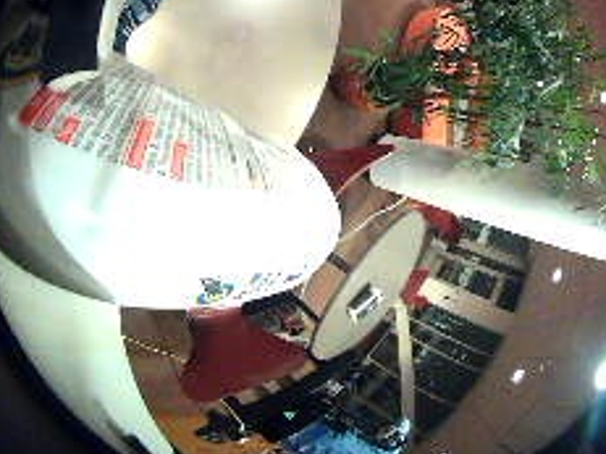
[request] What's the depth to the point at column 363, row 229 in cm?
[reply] 226.7cm
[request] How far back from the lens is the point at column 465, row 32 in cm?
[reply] 90.8cm
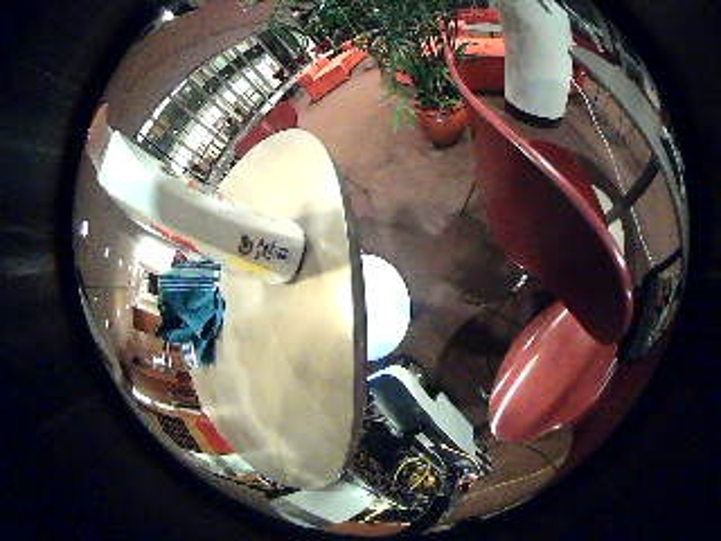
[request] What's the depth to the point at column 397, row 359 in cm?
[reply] 66.9cm
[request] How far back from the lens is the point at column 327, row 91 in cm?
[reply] 265.8cm
